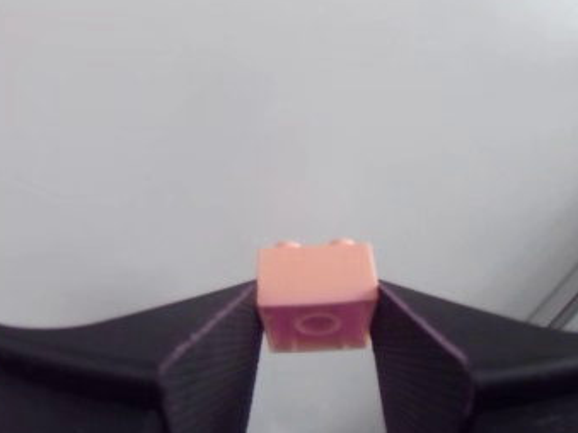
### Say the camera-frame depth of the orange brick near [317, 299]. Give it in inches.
3.9 in or so.

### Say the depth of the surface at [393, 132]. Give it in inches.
5.9 in or so.

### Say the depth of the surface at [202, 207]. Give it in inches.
5.8 in or so.

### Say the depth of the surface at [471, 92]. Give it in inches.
5.9 in or so.

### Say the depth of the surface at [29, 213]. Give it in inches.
5.4 in or so.

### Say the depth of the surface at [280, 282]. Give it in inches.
4.0 in or so.

